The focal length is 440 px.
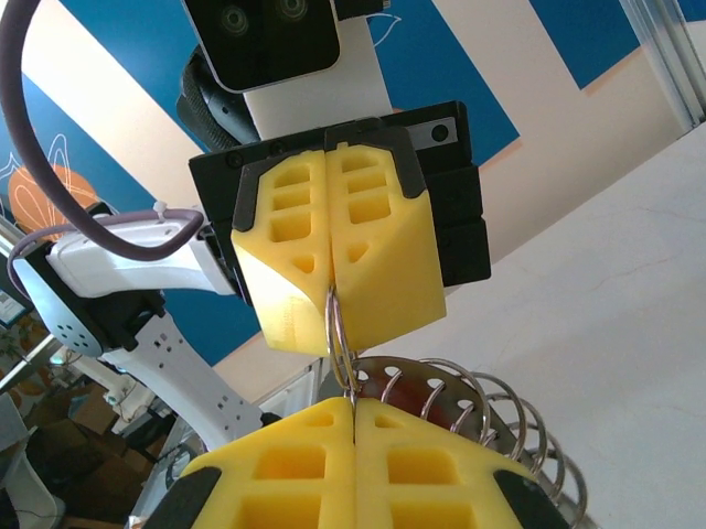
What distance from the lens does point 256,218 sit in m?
0.11

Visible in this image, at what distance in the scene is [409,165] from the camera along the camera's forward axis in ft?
0.38

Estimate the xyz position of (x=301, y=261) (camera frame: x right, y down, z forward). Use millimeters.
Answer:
(-11, -1, 97)

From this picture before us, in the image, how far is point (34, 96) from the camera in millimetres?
673

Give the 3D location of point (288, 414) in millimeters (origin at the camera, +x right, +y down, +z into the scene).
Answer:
(-114, 277, 795)

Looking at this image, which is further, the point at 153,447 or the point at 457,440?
the point at 153,447

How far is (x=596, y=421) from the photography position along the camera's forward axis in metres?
0.41

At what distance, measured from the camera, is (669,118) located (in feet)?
2.24

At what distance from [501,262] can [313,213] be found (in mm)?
653

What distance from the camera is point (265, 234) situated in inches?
4.14

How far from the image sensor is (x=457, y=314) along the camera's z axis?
0.68 meters

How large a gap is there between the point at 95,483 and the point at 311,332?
316.0 centimetres

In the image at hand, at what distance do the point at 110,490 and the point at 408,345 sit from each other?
2684mm

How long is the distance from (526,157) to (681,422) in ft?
1.53

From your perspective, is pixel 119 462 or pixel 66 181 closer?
pixel 66 181

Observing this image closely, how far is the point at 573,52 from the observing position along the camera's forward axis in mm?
643

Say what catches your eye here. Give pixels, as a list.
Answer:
- keyring (339, 335)

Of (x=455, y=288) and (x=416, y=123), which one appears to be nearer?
(x=416, y=123)
